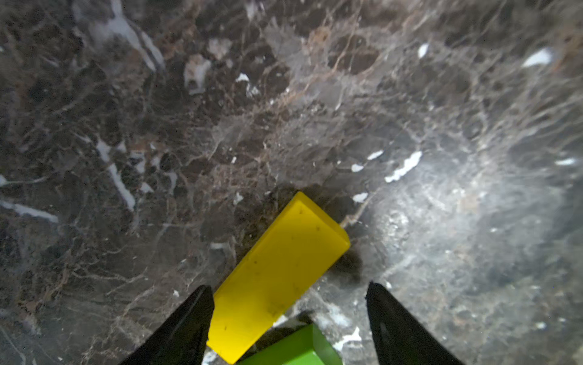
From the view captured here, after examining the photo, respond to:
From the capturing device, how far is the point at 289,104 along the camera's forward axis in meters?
0.092

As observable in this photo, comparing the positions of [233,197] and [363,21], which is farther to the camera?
[233,197]

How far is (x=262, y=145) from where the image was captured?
0.097 meters

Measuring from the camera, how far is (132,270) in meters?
0.123

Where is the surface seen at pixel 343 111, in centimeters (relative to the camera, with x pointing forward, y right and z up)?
(8.9, 2.5, 2.7)

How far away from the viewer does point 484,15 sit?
0.250 ft

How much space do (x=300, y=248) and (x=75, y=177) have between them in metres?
0.131

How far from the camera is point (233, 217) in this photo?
10.6 cm

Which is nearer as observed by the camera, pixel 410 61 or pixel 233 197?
pixel 410 61

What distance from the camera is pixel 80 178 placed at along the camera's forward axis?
4.52 inches

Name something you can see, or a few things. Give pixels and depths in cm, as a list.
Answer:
- smooth yellow brick [277, 274]: 9.2 cm

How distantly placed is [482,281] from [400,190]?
0.188 feet

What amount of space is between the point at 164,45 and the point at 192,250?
0.097m

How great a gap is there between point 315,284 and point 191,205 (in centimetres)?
7.6

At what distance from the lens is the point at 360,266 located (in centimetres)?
10.3

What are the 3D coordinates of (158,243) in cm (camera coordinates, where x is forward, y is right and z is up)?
(11.6, -7.3, -3.5)

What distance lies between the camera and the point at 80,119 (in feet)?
0.352
